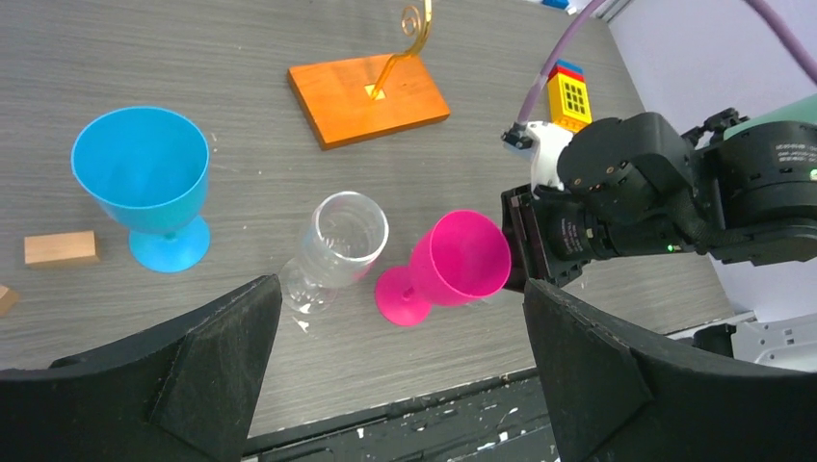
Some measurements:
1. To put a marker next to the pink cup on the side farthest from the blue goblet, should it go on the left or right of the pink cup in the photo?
right
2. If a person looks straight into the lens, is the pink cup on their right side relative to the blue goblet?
no
